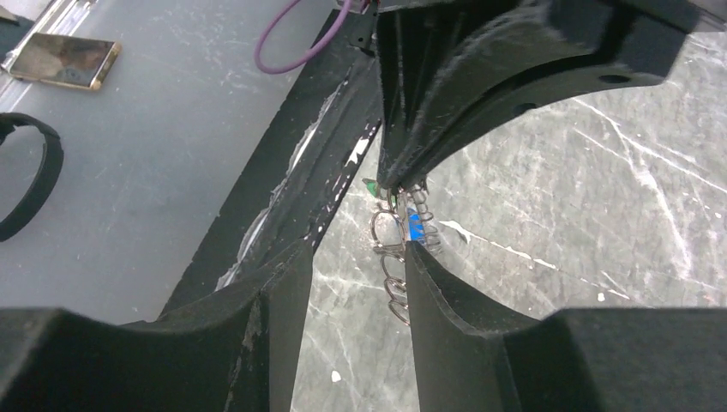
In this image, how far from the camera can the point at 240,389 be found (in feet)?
0.231

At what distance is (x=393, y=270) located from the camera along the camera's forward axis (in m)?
0.359

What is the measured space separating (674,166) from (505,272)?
188 mm

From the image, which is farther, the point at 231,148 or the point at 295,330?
the point at 231,148

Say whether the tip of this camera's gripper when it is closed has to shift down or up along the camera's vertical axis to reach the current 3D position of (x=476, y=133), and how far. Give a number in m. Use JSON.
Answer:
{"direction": "up", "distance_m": 0.046}

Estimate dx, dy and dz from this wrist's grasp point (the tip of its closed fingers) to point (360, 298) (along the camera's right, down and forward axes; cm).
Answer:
(-0.4, 7.1, 20.6)

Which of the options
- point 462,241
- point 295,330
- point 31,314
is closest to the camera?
point 31,314

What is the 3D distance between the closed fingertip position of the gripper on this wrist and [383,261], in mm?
218

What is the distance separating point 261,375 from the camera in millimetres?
83

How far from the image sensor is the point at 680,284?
314 millimetres

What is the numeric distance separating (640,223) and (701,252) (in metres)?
0.051

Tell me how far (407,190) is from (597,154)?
0.267 metres

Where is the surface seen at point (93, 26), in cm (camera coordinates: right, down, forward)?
(-41.2, -26.4, 54.6)

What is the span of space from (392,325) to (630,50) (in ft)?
0.980

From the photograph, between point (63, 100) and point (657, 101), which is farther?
point (63, 100)

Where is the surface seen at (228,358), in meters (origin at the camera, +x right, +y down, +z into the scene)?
(-0.025, 0.027, 0.064)

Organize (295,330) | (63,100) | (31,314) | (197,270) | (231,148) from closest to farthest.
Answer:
(31,314) → (295,330) → (197,270) → (231,148) → (63,100)

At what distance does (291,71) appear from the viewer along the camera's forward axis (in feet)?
1.482

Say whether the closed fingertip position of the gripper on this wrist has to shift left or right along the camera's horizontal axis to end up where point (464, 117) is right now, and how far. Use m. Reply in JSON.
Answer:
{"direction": "right", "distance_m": 0.039}

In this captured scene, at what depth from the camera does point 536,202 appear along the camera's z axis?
356 millimetres

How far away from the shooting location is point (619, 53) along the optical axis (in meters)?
0.087

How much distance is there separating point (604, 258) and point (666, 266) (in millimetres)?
49

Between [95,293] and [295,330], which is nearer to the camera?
[295,330]

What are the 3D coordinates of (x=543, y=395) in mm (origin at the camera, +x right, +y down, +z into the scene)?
(17, 19, 37)

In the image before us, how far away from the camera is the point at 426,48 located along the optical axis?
5.14 inches

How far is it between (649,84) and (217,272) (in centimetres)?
38.2

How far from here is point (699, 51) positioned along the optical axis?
0.377m
